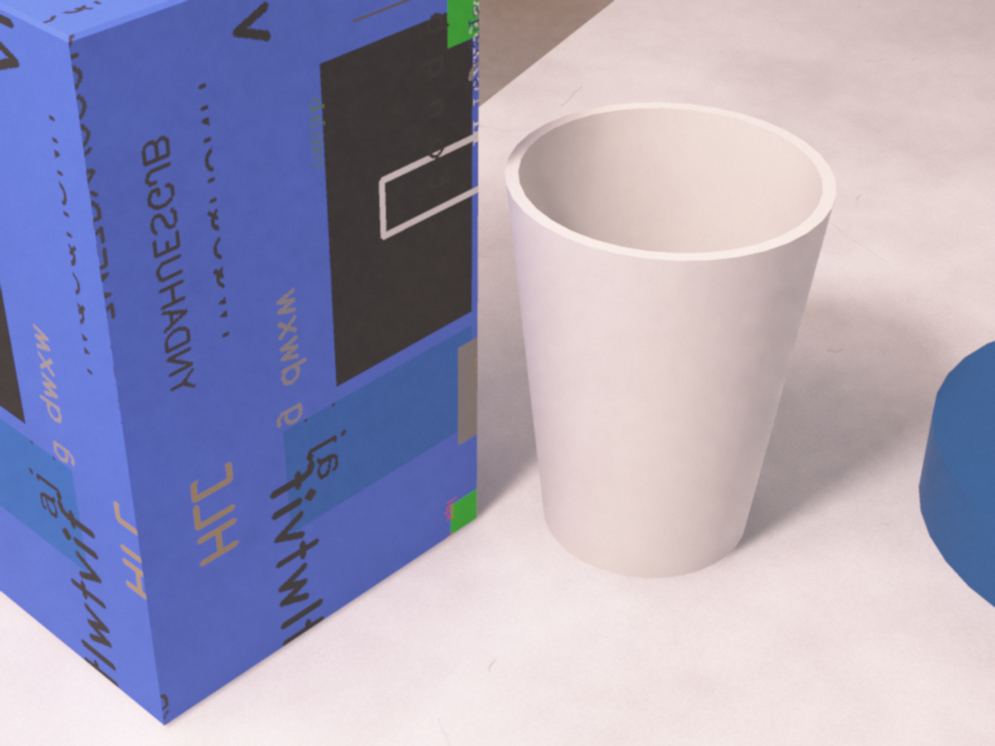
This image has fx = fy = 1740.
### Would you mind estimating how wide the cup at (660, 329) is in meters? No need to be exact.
0.06 meters

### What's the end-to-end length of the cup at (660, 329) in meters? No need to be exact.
0.12 meters

